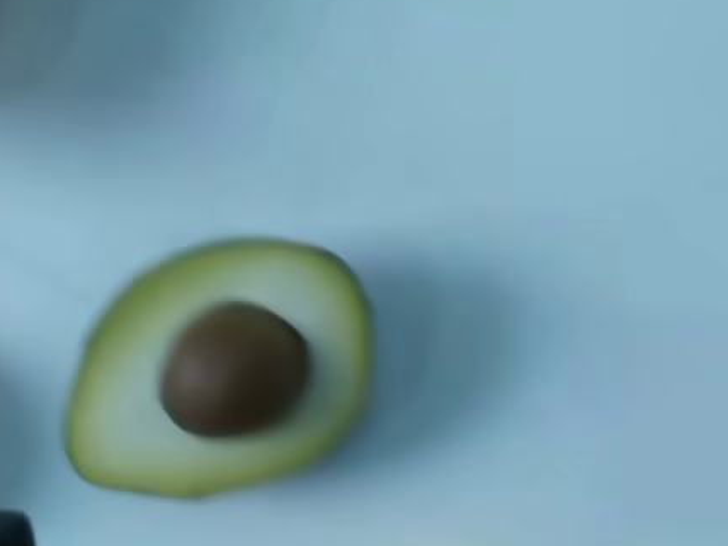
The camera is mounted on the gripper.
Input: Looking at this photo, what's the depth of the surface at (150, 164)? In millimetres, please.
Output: It's roughly 300 millimetres from the lens.
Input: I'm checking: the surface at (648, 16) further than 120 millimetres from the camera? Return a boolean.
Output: true
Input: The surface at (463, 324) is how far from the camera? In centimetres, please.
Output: That's 28.8 centimetres.
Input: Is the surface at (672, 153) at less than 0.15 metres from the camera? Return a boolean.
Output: false
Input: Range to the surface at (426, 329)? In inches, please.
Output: About 11.4 inches from the camera.
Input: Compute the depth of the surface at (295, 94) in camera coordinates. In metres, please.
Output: Maybe 0.295 metres.
